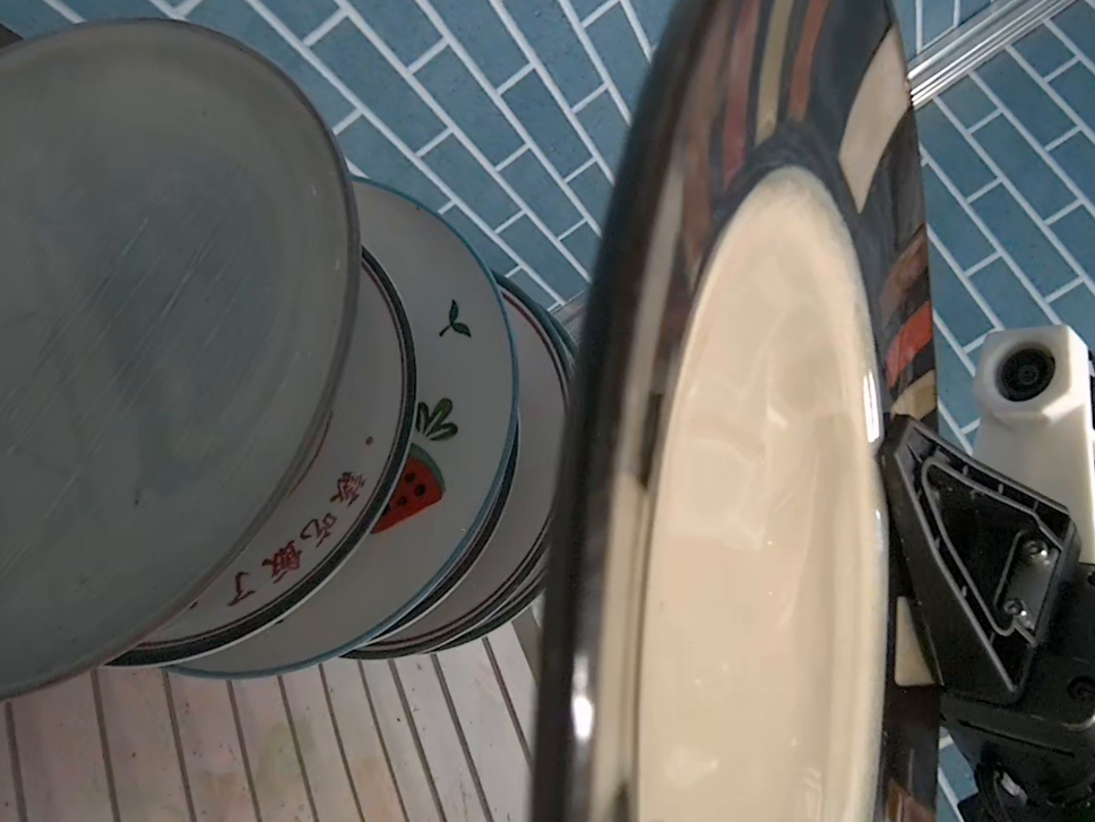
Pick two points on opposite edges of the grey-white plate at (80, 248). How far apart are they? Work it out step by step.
Real size ≈ 19.6 cm
Opposite edges: (71, 29), (104, 660)
Apparent size = √((104 − 71)² + (660 − 29)²) = 632 px
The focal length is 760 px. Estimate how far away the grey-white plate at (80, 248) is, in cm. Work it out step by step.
Depth = focal length × real size ÷ apparent size = 760 × 19.6 ÷ 632 = 23.6 cm
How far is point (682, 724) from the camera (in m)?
0.115
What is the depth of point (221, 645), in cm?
26.7
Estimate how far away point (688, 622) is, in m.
0.118
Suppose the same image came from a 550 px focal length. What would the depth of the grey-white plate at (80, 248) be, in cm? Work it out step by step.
Depth = focal length × real size ÷ apparent size = 550 × 19.6 ÷ 632 = 17.1 cm
